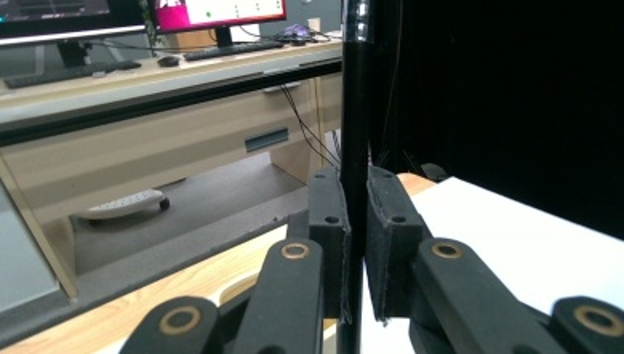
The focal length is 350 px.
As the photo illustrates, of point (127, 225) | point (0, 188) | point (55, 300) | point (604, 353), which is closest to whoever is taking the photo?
point (604, 353)

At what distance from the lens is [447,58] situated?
1409 mm

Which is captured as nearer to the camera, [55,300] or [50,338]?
[50,338]

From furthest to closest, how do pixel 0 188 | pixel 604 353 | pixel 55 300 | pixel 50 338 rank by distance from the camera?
pixel 55 300 → pixel 0 188 → pixel 50 338 → pixel 604 353

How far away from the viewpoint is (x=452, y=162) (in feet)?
5.15

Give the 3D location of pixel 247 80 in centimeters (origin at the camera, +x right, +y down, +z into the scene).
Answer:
(-20.1, -29.8, 107.7)

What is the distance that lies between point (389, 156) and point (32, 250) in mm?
1376

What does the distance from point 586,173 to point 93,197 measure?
1.68 meters

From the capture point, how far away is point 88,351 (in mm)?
360

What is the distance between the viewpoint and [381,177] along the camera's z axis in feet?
0.34

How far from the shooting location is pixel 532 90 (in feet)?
3.78

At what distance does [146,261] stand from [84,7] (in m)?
1.04

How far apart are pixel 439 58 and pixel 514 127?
401 millimetres

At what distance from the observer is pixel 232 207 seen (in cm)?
180.7

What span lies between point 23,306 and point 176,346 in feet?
5.24

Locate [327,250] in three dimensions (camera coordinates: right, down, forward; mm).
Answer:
(3, 17, 80)

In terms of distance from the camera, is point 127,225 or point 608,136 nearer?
point 608,136

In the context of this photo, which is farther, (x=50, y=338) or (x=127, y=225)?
(x=127, y=225)

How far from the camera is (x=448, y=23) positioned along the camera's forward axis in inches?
52.85

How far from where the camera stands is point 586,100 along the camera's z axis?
1.02 m

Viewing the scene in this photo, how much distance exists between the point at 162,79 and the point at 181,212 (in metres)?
0.81

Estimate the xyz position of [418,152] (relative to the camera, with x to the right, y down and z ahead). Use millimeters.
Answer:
(491, -111, 1596)

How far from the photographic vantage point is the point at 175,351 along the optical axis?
1.94 inches
